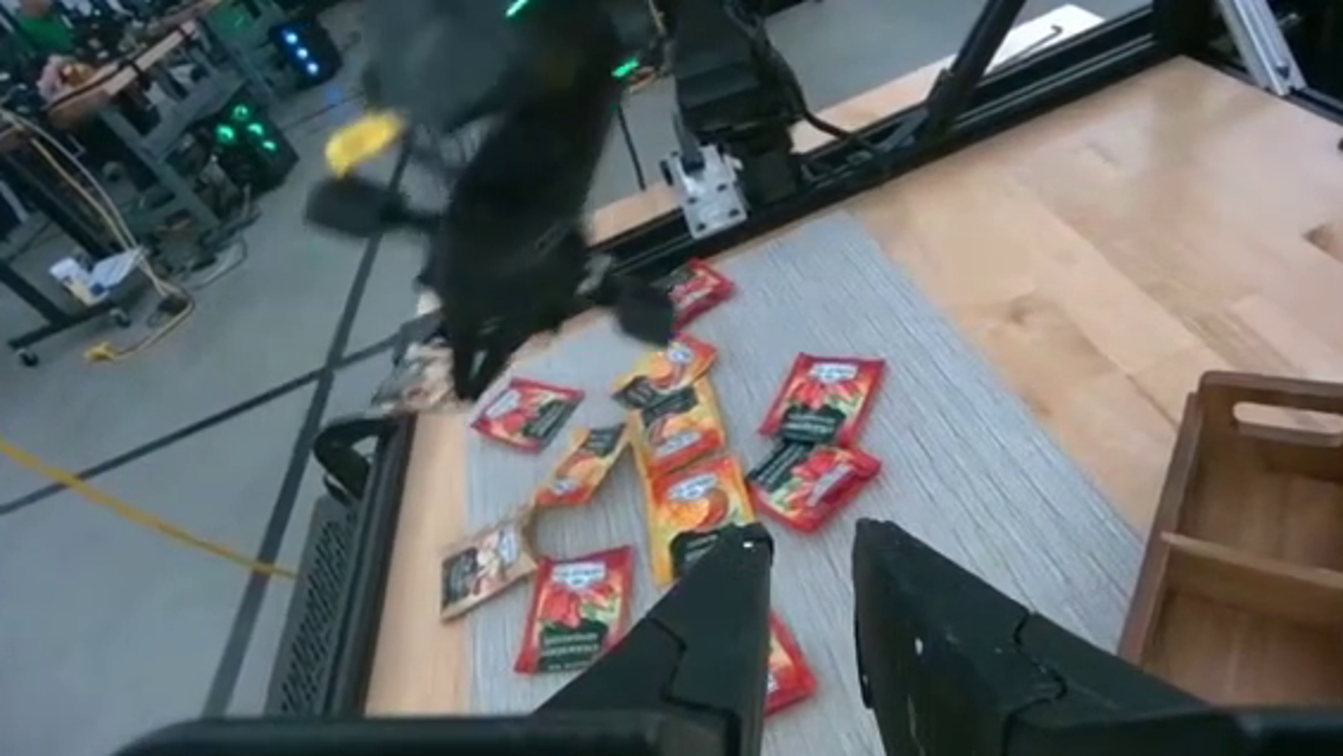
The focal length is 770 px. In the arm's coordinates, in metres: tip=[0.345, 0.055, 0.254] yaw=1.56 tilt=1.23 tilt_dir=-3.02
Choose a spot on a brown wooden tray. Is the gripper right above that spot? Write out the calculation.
Brown wooden tray: pixel (1265, 581)
Spot straight below the gripper: below the picture
Error right in the picture ≈ 0.126 m
Error up in the picture ≈ 0.108 m
Picture right, in the arm's axes = (cos(yaw), sin(yaw)) = (cos(1.56), sin(1.56)) = (0.011, 1.000)
Picture up, in the arm's axes = (-sin(yaw), cos(yaw)) = (-1.000, 0.011)
Move = error right × picture right + error up × picture up = 0.126 × (0.011, 1.000) + 0.108 × (-1.000, 0.011) = (-0.107, 0.127) m
New position = tip + move = (0.345, 0.055) + (-0.107, 0.127) = (0.238, 0.182) m
Length of the move = √((-0.107)² + 0.127²) = 0.166 m
Lined up (within 0.02 m)? 0.166 ≥ 0.02, so no
